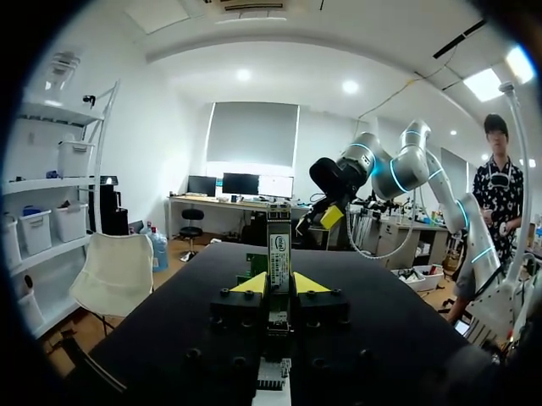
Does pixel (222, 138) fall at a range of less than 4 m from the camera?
Yes

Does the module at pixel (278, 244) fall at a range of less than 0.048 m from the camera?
No

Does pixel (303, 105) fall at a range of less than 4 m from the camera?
Yes

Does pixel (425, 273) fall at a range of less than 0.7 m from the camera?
No

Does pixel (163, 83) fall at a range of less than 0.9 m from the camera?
No

